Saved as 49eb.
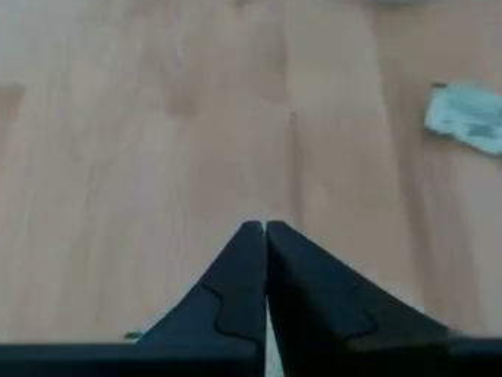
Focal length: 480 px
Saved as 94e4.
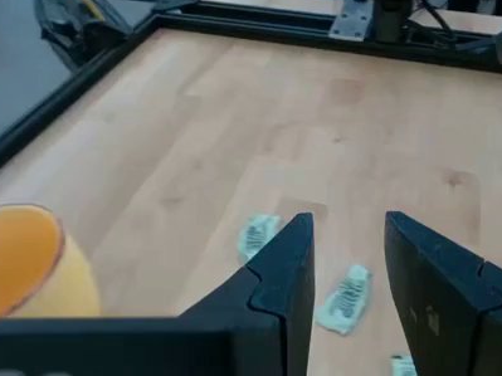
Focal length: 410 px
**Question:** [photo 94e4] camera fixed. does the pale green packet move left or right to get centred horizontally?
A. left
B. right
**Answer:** A

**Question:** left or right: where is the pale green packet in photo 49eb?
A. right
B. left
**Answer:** A

